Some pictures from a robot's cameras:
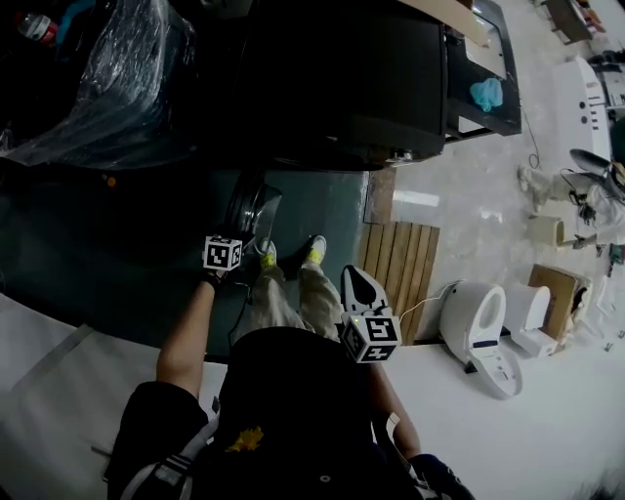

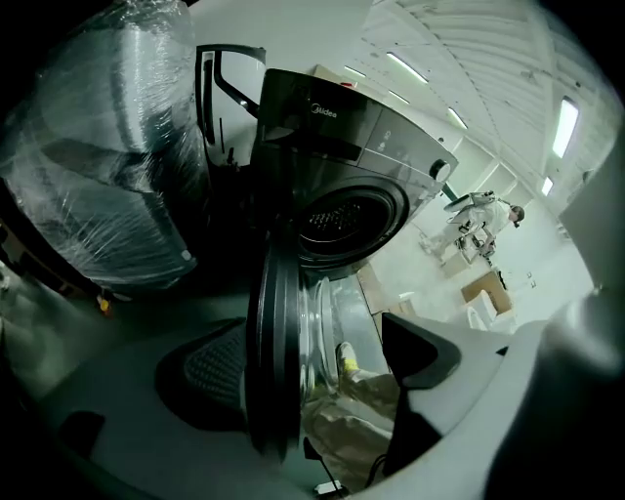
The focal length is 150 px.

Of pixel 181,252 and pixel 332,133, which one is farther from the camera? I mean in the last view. pixel 181,252
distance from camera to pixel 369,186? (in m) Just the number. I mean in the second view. 0.35
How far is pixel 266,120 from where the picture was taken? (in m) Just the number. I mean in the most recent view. 0.20
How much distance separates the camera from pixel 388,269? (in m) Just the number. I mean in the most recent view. 1.53
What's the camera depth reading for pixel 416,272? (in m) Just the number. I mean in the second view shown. 1.64
